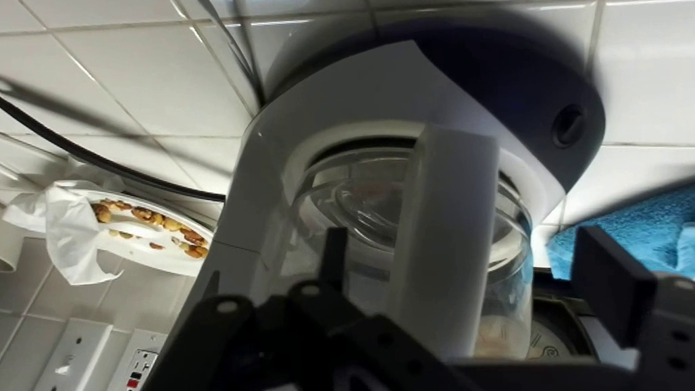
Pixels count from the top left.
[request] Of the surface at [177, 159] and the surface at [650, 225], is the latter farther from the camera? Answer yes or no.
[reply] no
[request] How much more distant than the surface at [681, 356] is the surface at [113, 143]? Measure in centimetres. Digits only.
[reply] 37.0
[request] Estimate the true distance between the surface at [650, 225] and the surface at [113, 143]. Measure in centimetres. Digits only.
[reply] 44.0
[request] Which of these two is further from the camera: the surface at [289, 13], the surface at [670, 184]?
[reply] surface at [670, 184]
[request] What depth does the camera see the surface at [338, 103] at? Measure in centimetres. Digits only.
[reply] 26.3
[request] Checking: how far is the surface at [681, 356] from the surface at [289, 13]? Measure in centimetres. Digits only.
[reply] 24.2
